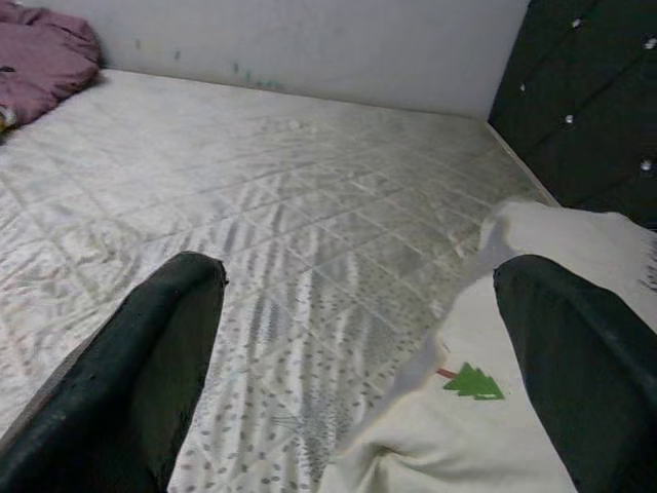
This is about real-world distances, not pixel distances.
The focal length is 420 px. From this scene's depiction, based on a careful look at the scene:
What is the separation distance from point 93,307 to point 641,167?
922 millimetres

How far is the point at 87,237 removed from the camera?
2.150ft

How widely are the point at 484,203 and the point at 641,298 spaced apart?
0.501m

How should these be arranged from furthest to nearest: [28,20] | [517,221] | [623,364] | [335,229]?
[28,20], [335,229], [517,221], [623,364]

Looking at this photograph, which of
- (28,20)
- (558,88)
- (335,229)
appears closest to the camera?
(335,229)

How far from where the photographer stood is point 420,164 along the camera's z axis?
40.78 inches

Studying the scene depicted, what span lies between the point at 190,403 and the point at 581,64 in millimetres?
1122

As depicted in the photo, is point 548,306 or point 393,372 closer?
point 548,306

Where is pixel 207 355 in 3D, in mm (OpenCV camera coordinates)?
(-27, 25, 93)

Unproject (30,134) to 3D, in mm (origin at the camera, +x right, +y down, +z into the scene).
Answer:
(-641, -243, 895)

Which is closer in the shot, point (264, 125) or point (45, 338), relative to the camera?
point (45, 338)

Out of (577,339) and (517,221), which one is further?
(517,221)

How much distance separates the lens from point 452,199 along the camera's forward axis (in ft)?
2.997

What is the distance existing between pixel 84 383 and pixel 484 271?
0.526m

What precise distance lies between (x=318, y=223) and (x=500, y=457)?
518 millimetres

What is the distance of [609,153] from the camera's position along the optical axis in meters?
0.820

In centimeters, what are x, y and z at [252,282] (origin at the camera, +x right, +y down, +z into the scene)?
(-11.2, 5.5, 62.0)

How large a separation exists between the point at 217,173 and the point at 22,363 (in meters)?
0.500

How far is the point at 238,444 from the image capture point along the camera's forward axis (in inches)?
16.83

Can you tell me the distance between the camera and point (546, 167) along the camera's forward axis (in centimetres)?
101.3

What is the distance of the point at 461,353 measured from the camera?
15.97 inches

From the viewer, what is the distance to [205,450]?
1.372 feet

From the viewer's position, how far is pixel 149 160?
2.856 ft
